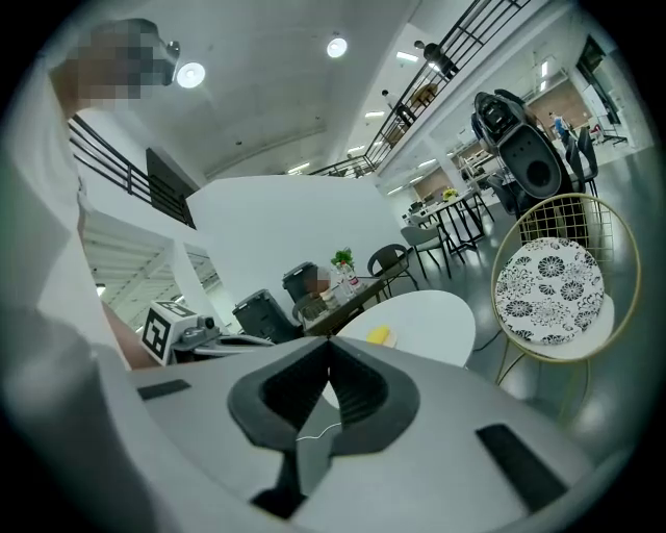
The z-distance from the camera to the spot at (x=361, y=240) is 3.19 m.
From the viewpoint of this photo, the spot at (x=188, y=238) is 2.15 m away.
Going straight from the spot at (x=361, y=240) to the spot at (x=201, y=277) covers 4.66 m.
From the viewpoint of this photo, the spot at (x=234, y=324) is 4.06 m away.
In this image, the depth of the spot at (x=226, y=204) is roughly 2.73 m.
The distance of the spot at (x=226, y=204) from the spot at (x=277, y=157) is about 3.93 m.
The depth of the spot at (x=394, y=125) is 3.81 m.
Looking through the camera, the spot at (x=201, y=277) is about 3.92 m away.
